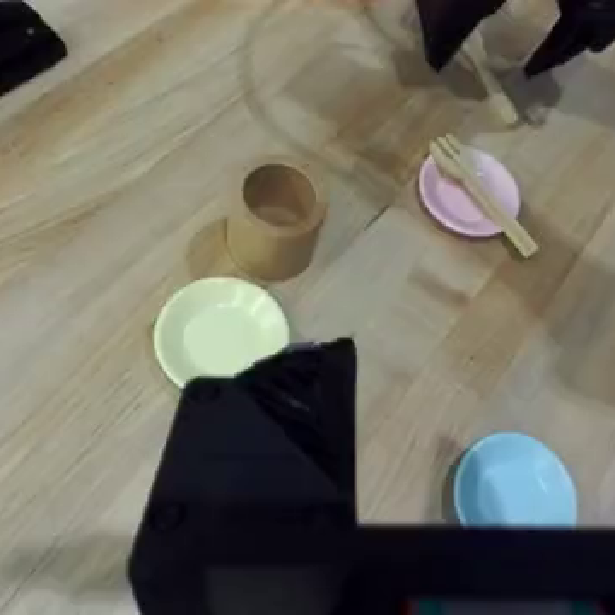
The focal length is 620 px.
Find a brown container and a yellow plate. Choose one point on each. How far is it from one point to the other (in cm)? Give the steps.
Brown container: pixel (267, 202), depth ≈ 40.3 cm
Yellow plate: pixel (221, 325), depth ≈ 38.5 cm
Difference across the image ≈ 8.3 cm
Depth difference = 40.3 - 38.5 = 1.8 cm
Straight-line distance = √(difference across the image² + depth difference²) = √(8.3² + 1.8²) = 8.5 cm
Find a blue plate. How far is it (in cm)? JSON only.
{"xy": [513, 484], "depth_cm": 38.4}
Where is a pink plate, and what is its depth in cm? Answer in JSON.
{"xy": [450, 204], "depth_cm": 46.1}
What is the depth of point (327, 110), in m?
0.479
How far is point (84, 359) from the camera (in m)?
0.362
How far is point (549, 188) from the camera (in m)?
0.496
